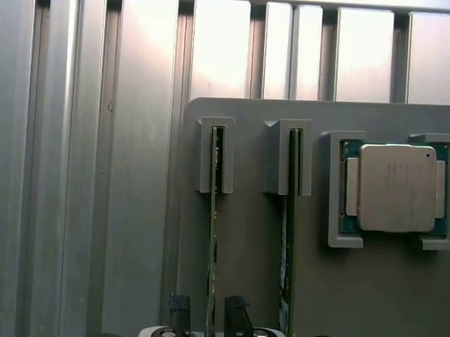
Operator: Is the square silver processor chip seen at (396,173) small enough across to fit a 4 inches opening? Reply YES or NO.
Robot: YES.
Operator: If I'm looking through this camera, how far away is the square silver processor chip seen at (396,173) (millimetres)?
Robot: Around 168 millimetres.
